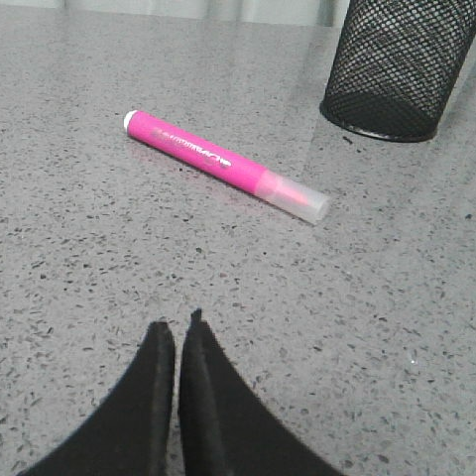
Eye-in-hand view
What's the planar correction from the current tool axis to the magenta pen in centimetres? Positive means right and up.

2.5, 0.7

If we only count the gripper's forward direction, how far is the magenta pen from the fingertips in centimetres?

15.6

